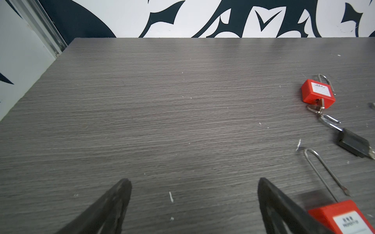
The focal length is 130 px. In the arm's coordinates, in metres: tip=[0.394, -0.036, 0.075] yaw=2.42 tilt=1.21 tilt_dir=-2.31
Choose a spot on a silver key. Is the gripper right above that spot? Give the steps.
Silver key: at (323, 103)
Spot straight below the gripper: (189, 204)
Offset right in the picture ≈ 0.224 m
Offset up in the picture ≈ 0.129 m
Picture right, in the arm's axes = (cos(yaw), sin(yaw)) = (cos(2.42), sin(2.42)) = (-0.751, 0.661)
Picture up, in the arm's axes = (-sin(yaw), cos(yaw)) = (-0.661, -0.751)
Move = offset right × picture right + offset up × picture up = 0.224 × (-0.751, 0.661) + 0.129 × (-0.661, -0.751) = (-0.253, 0.051) m
Target = tip + move = (0.394, -0.036) + (-0.253, 0.051) = (0.141, 0.015) m
Length of the move = √((-0.253)² + 0.051²) = 0.258 m
Lined up (within 0.02 m)? 0.258 ≥ 0.02, so no
